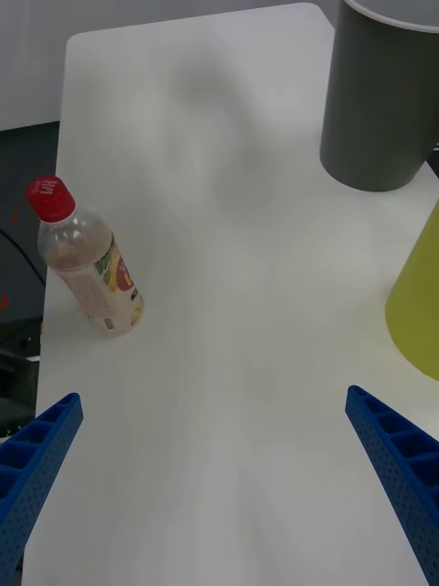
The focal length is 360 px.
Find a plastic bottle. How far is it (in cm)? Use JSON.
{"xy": [89, 272], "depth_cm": 33.3}
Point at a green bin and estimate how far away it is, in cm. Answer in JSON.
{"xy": [420, 307], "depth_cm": 35.7}
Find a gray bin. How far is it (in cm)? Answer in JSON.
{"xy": [383, 102], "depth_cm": 42.3}
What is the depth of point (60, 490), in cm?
35.5
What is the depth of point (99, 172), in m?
0.594
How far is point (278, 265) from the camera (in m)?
0.489
